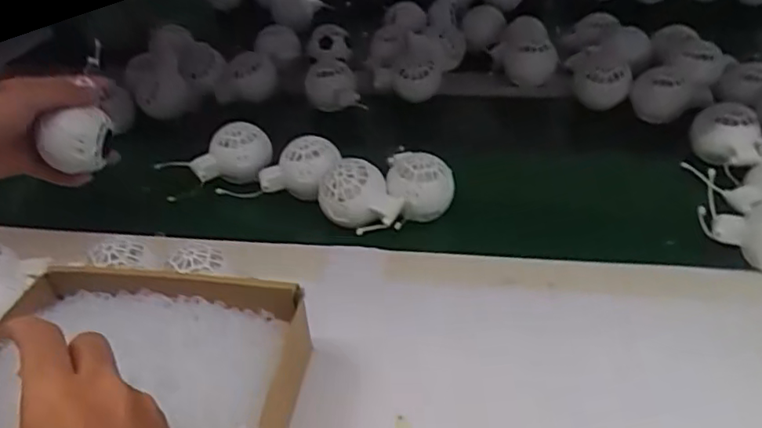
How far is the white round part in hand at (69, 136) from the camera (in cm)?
53.5
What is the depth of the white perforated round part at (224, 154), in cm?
62.3
